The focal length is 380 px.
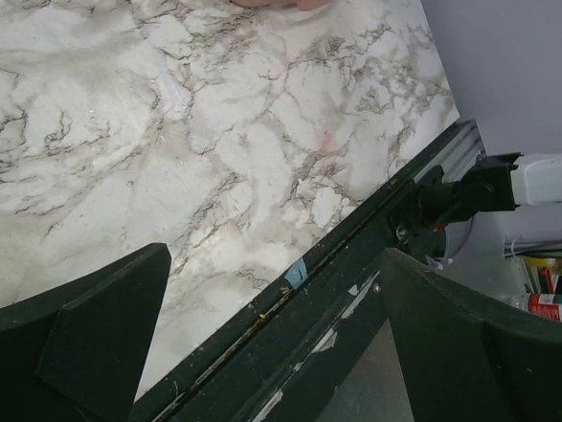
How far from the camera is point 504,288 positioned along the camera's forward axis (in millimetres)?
786

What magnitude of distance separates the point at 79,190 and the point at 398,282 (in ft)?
0.82

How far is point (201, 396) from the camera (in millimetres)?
324

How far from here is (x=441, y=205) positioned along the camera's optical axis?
21.54 inches

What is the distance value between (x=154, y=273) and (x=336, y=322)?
13.51 inches

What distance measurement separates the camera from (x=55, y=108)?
276 millimetres

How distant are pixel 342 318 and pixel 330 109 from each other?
26.3 centimetres

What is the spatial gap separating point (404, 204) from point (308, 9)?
299mm

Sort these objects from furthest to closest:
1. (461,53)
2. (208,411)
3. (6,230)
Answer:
(461,53) → (208,411) → (6,230)

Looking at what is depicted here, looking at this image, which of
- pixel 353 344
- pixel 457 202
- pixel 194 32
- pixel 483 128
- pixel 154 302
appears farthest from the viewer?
pixel 483 128

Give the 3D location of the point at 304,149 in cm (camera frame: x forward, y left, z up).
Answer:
(44.5, -2.9, 7.3)

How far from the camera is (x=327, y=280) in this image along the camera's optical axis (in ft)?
1.46

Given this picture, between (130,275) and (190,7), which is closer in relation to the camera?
(130,275)

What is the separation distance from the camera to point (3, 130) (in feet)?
0.83

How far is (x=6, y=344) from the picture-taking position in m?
0.06

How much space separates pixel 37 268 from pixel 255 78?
27.4cm

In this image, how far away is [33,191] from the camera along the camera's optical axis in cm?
26.1

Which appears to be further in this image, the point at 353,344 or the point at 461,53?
the point at 461,53

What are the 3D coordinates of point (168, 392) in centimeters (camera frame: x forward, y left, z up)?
(30.8, 9.2, -15.0)

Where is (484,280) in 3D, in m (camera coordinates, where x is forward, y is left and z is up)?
(0.725, -0.401, -0.137)

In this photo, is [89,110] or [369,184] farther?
[369,184]

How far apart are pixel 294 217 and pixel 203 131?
0.14 m

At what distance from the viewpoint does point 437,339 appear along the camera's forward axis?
9.2cm
